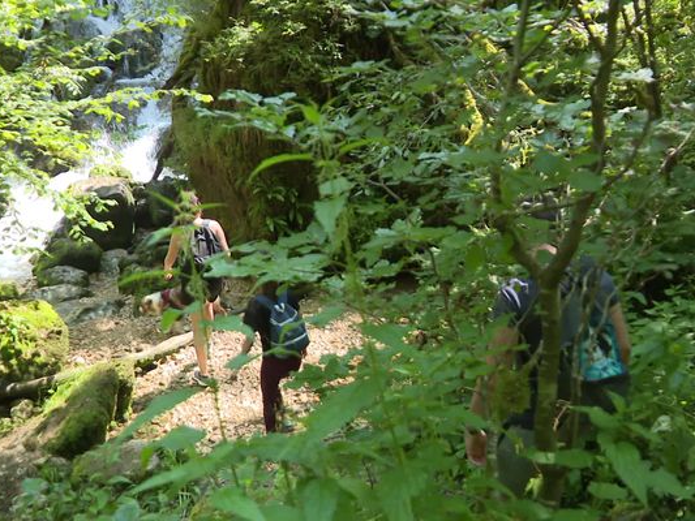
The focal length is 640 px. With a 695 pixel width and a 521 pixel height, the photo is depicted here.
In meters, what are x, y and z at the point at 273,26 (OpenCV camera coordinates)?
(-0.95, -2.99, 8.20)

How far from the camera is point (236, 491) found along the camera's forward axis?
1.00 metres

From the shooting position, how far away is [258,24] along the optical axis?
813 centimetres

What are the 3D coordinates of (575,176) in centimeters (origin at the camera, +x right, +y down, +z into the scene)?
(46, -17, 129)

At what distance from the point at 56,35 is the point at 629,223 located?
5.82 meters

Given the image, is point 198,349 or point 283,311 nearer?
point 283,311

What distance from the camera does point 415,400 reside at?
1306mm

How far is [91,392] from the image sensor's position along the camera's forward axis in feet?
18.0

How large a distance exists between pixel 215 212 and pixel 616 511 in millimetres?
7565

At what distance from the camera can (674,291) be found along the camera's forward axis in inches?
124

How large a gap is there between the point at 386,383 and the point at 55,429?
16.0 feet

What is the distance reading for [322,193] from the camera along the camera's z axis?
1.09 m

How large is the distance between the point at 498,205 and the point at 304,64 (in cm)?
708

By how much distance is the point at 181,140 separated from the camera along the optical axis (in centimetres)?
932

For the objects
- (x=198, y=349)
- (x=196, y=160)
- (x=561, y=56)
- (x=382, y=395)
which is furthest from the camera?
(x=196, y=160)

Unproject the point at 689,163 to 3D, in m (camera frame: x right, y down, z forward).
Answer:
(2.00, -0.57, 3.81)

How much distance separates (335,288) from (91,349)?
6.74 m

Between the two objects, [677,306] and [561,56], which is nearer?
[561,56]

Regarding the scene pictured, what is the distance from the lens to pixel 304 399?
5.49 meters

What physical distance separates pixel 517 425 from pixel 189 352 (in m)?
5.23

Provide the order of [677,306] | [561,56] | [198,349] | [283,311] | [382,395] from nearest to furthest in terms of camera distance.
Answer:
1. [382,395]
2. [561,56]
3. [677,306]
4. [283,311]
5. [198,349]

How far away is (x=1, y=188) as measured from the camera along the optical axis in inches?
244

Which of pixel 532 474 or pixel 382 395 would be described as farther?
pixel 532 474
